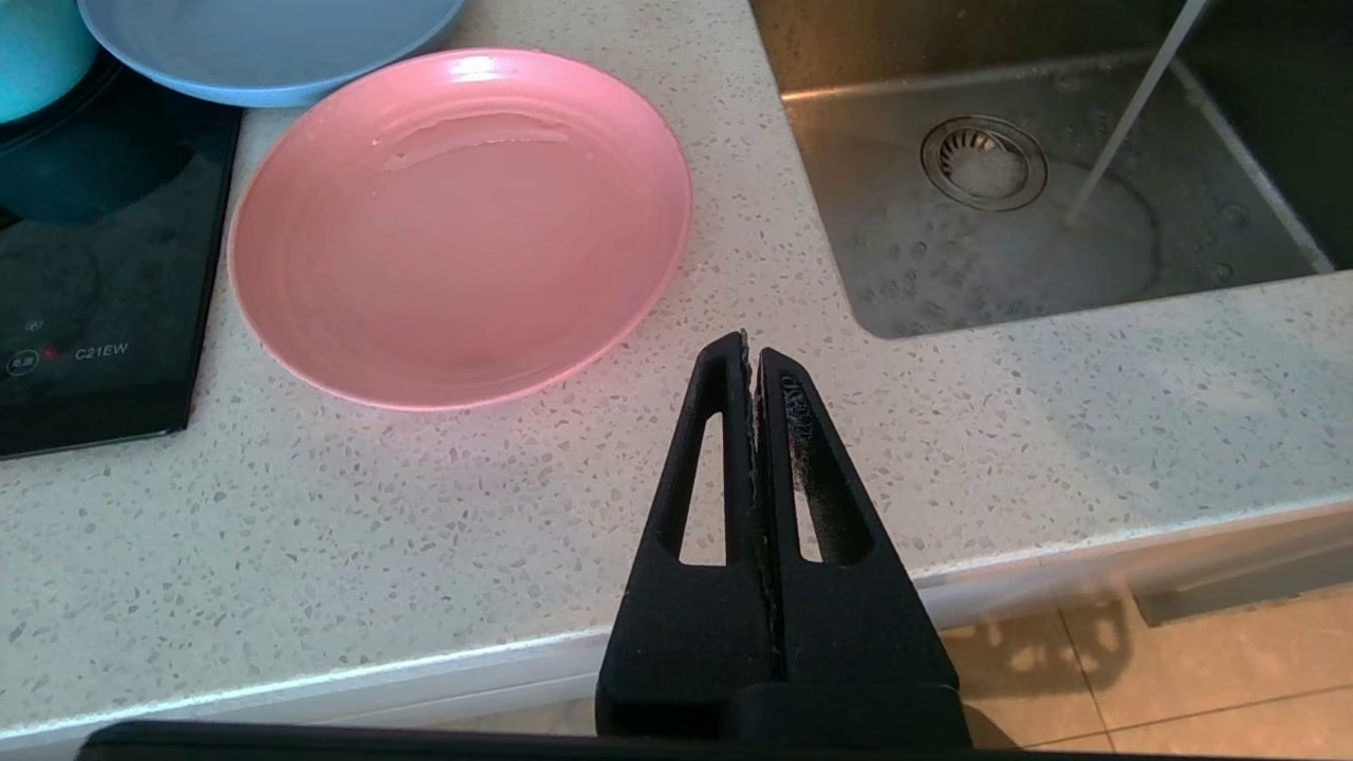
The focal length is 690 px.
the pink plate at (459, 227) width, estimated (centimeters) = 20.1
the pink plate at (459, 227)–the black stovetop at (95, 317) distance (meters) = 0.165
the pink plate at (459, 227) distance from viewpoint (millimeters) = 339
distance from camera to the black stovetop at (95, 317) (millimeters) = 306
